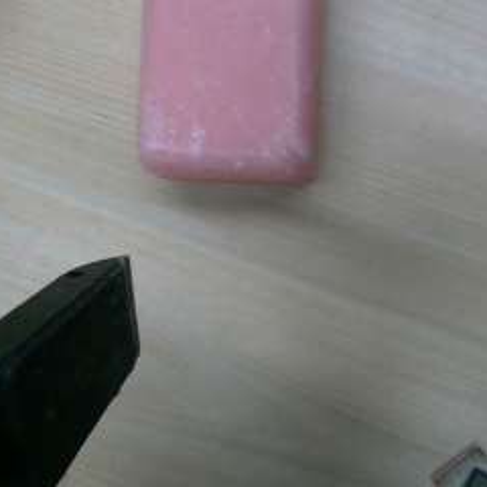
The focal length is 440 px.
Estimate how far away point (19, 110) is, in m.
0.16
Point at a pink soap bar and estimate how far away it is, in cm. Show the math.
Location: (230, 49)
Edges: (143, 85), (317, 93)
Span in pixels = sqrt((317 - 143)^2 + (93 - 85)^2) = 174 px
Physical span ≈ 5.0 cm
Depth = focal length * physical span / span in pixels = 440 * 5.0 / 174 = 12.6 cm
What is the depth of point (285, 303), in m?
0.16
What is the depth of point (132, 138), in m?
0.16
